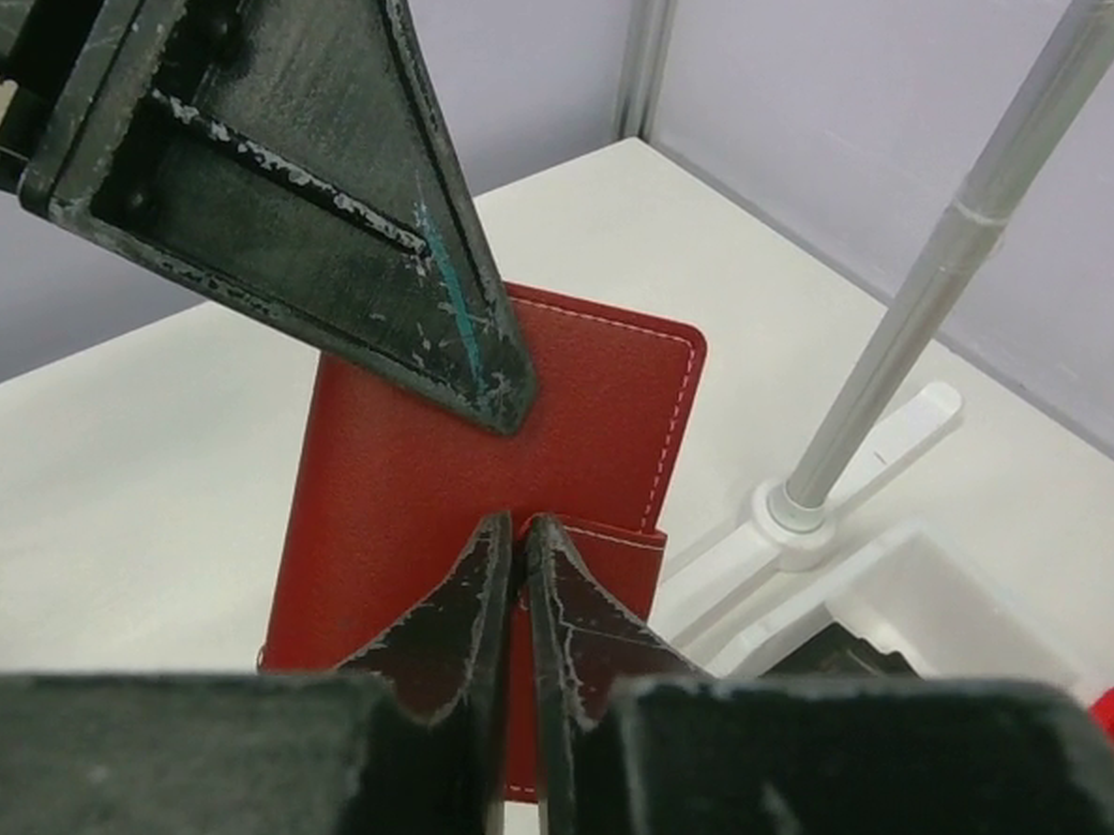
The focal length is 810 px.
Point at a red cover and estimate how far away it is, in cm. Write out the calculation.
Location: (407, 471)
Edge pixels: (302, 459), (653, 529)
Apparent size = √((653 - 302)² + (529 - 459)²) = 358 px
Real size ≈ 7.0 cm
Depth = focal length · real size / apparent size = 810 · 7.0 / 358 = 15.8 cm
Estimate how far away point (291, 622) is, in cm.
16.2
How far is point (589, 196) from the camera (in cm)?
75.0
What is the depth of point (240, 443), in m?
0.540
